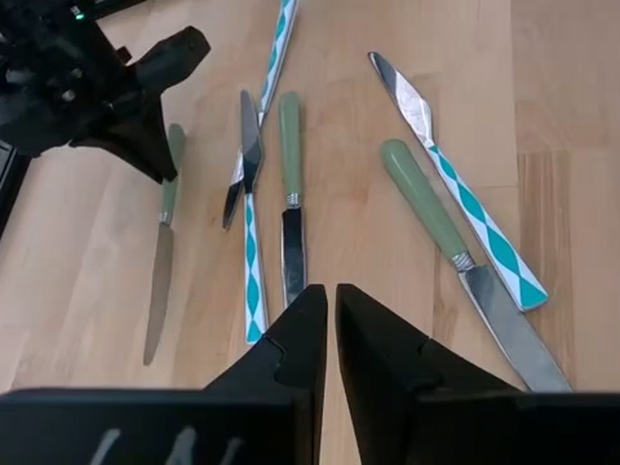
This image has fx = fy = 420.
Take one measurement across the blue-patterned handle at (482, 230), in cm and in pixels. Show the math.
Real size ≈ 10.5 cm
Opposite edges: (435, 166), (537, 305)
Size in pixels = sqrt((537 - 435)^2 + (305 - 166)^2) = 172 px
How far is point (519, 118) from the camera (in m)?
0.265
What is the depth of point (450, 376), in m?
0.061
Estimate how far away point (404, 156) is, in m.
0.286
